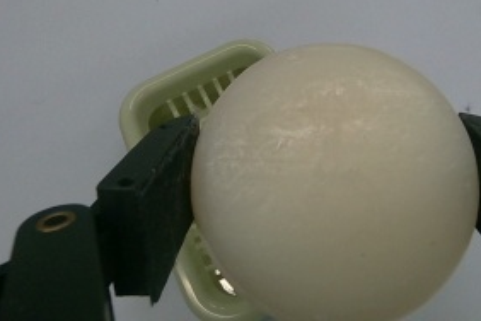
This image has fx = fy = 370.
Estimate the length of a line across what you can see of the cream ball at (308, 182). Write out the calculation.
Physical size ~ 6.1 cm
Endpoints: (193, 182), (476, 182)
Apparent size = 476 - 193 = 283 px
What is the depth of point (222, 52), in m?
0.194
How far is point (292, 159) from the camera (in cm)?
7.3
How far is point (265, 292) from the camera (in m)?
0.072
